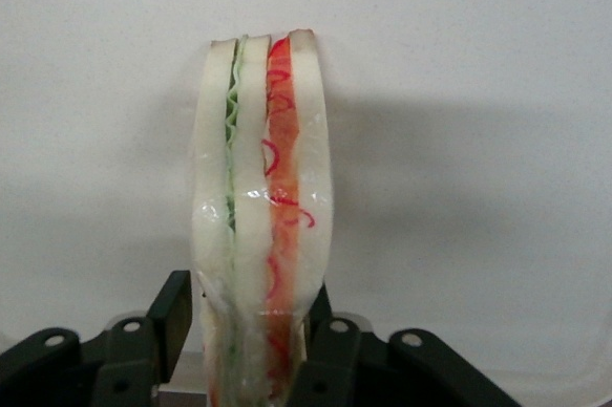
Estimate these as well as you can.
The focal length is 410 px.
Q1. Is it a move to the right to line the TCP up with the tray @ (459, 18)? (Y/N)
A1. Y

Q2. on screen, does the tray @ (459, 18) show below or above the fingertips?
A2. above

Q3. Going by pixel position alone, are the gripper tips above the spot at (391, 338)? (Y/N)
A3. Y

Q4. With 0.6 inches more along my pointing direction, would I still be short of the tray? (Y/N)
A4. Y

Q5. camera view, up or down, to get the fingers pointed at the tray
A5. up

